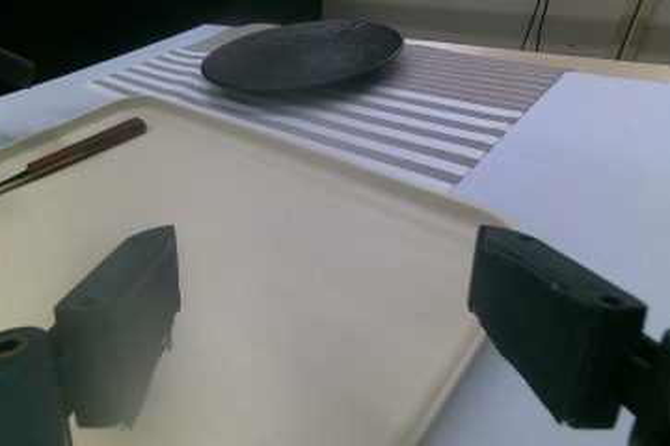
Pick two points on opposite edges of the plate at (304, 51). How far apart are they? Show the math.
Physical span ≈ 20.1 cm
Edge pixels: (204, 75), (401, 36)
Apparent span = √((401 − 204)² + (75 − 36)²) = 201 px
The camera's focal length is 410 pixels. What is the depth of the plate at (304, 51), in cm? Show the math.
Distance from the camera = focal length × physical span ÷ apparent span = 410 × 20.1 ÷ 201 = 41.0 cm
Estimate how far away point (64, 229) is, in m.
0.25
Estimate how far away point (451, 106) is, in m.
0.32
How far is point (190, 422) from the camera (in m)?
0.15
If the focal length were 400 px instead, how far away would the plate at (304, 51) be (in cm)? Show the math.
Distance from the camera = focal length × physical span ÷ apparent span = 400 × 20.1 ÷ 201 = 40.0 cm
